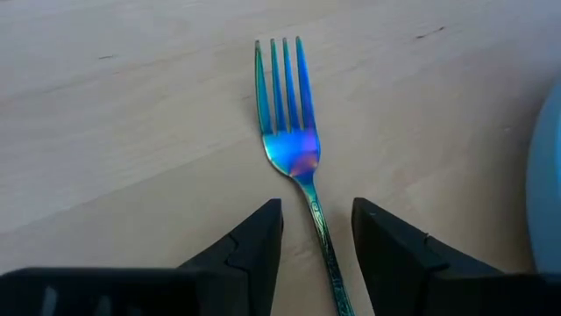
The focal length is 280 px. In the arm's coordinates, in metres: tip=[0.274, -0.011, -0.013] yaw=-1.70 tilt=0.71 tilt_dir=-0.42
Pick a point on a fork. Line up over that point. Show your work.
Fork: at (291, 143)
Going straight down, the gripper lands at: (309, 210)
Error right in the image: about -0.009 m
Error up in the image: about 0.024 m
Image right, in the arm's axes = (cos(yaw), sin(yaw)) = (cos(-1.70), sin(-1.70)) = (-0.129, -0.992)
Image up, in the arm's axes = (-sin(yaw), cos(yaw)) = (0.992, -0.129)
Move = error right * image right + error up * image up = -0.009 * (-0.129, -0.992) + 0.024 * (0.992, -0.129) = (0.025, 0.006) m
Target = tip + move = (0.274, -0.011) + (0.025, 0.006) = (0.299, -0.005) m
Distance to move = sqrt(0.025^2 + 0.006^2) = 0.026 m
Lined up before moving (within 0.02 m)? 0.026 >= 0.02, so no
